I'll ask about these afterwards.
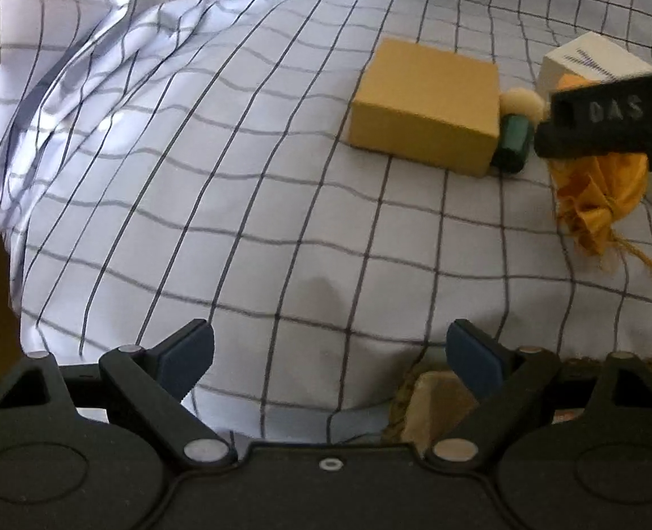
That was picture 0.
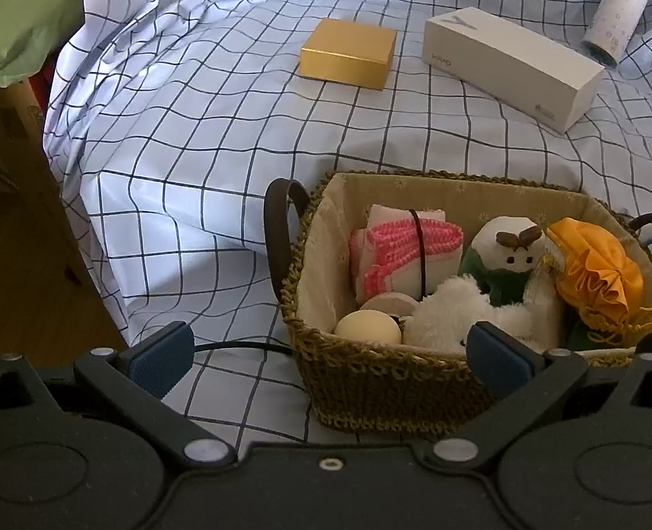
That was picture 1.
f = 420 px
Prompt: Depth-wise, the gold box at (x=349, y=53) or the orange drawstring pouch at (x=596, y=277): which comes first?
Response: The orange drawstring pouch

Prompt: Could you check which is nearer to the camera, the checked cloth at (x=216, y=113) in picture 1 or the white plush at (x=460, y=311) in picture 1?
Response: The white plush

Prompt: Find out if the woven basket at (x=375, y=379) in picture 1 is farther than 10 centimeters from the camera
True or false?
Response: True

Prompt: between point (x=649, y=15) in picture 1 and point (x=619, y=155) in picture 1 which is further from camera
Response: Point (x=649, y=15) in picture 1

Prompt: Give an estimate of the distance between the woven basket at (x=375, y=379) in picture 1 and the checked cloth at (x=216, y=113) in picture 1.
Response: 28.1 centimeters

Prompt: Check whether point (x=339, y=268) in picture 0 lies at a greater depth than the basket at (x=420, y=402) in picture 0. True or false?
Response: True

